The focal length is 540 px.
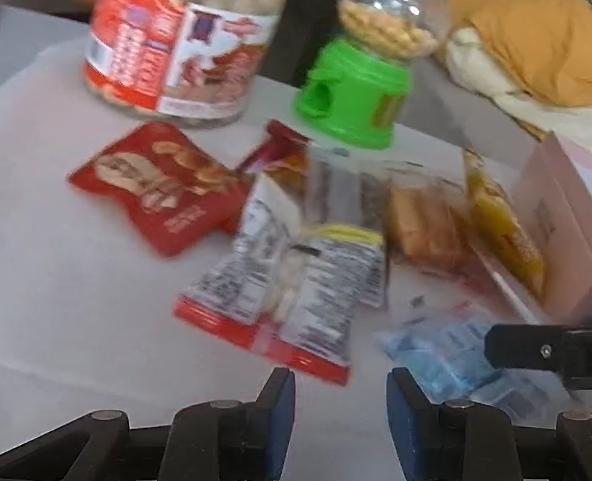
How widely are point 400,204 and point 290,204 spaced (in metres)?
0.08

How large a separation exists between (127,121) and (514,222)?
0.23m

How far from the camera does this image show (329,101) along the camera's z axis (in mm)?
398

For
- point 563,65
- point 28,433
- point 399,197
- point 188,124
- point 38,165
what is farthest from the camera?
point 563,65

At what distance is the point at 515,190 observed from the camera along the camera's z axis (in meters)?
0.43

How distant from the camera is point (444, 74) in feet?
3.72

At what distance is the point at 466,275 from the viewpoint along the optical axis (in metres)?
0.29

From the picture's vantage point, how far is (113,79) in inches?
11.96

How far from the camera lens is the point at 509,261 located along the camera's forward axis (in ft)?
0.97

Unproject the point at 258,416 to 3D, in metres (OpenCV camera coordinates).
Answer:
(-0.008, 0.034, 0.100)

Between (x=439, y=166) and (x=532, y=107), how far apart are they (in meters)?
0.66

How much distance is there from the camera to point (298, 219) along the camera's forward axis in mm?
246

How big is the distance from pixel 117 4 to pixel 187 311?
19.3 centimetres

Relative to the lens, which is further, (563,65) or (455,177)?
(563,65)

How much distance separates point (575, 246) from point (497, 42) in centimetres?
82.6

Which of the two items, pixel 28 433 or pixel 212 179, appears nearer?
pixel 28 433

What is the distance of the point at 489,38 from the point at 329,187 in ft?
2.91

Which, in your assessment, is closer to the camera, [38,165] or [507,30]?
[38,165]

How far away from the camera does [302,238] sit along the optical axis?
0.760 feet

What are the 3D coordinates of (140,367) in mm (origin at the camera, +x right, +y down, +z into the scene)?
(-54, 43, 177)

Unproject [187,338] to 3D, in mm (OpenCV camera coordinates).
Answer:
(-40, 36, 195)

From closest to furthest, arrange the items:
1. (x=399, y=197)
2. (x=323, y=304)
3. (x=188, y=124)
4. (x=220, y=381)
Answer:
(x=220, y=381) < (x=323, y=304) < (x=399, y=197) < (x=188, y=124)

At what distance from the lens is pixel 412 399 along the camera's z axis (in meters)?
0.11
